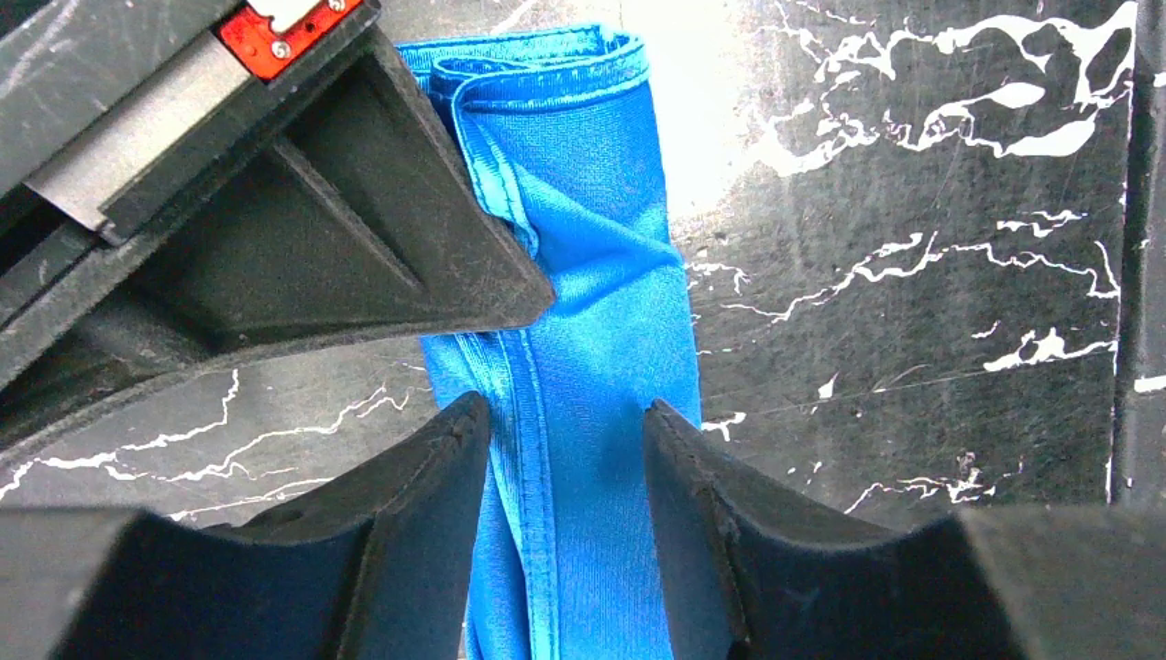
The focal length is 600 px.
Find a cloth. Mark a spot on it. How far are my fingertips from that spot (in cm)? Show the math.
Where the fingertips would meet: pixel (562, 406), depth ≈ 14.9 cm
Cloth: pixel (541, 95), depth ≈ 12.7 cm
Ahead = object depth - fingertip depth = 12.7 - 14.9 = -2.2 cm
Right of the fingertips ≈ -0.4 cm
Down from the fingertips ≈ -6.9 cm
Straight-line distance = √(ahead² + right² + down²) = √((-2.2)² + (-0.4)² + (-6.9)²) = 7.3 cm
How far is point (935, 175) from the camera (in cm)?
17.2
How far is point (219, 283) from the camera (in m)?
0.106
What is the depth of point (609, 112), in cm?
13.5
